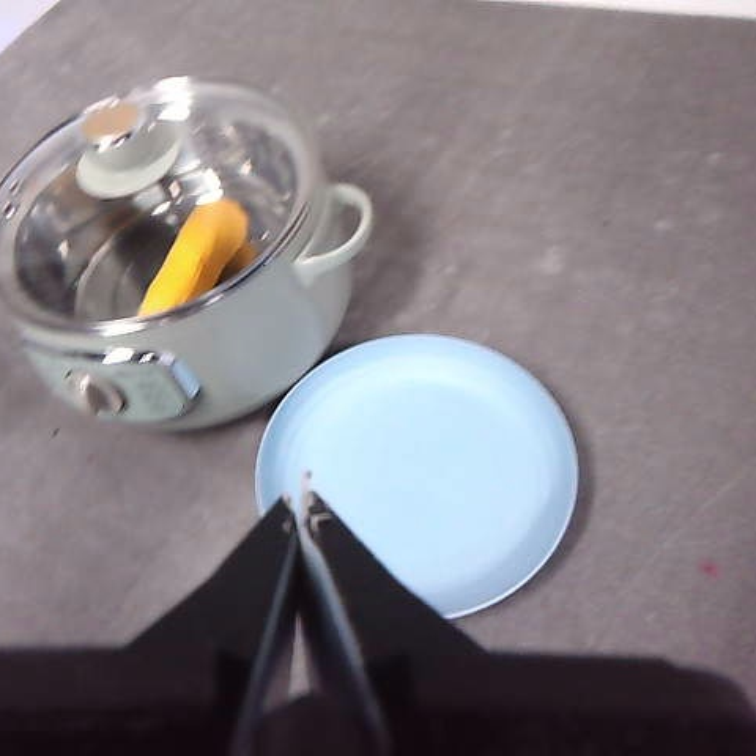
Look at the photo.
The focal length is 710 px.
How far does the hand need to go straight ahead to be even with the plate at (422, 466)? Use a full sentence.
In the gripper's forward direction, the gap from the tips to the plate at (422, 466) measures 0.294 m.
Does the corn at (194, 255) sit on the left-hand side of the gripper in this picture?
yes
Is the gripper more to the left than the plate at (422, 466) is?
yes
